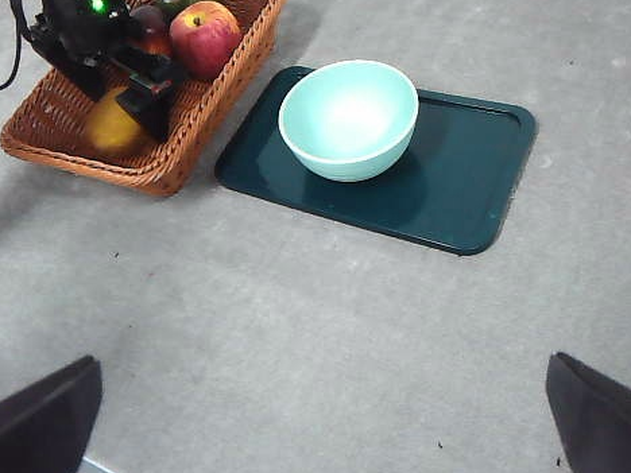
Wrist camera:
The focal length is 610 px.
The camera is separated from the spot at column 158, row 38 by 62.2 centimetres.
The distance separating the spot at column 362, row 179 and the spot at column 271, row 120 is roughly 13.8 centimetres.
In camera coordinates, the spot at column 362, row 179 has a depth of 51.7 centimetres.
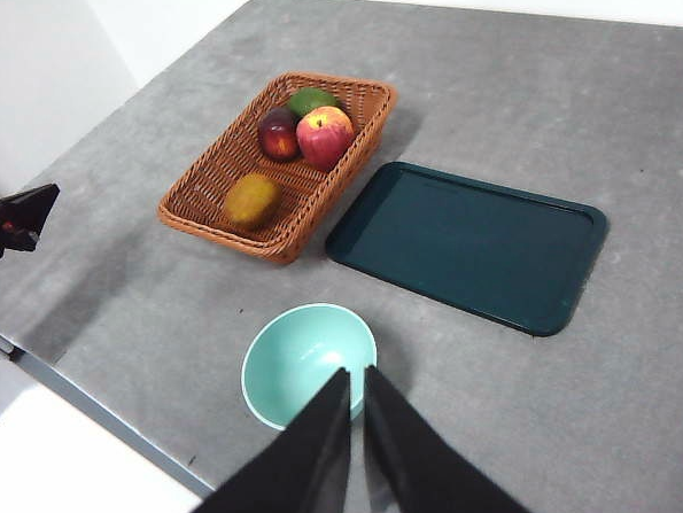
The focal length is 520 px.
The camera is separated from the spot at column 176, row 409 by 50.8 centimetres.
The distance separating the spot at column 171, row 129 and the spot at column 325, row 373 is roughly 52.3 centimetres.
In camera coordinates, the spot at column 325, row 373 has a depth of 48.2 centimetres.
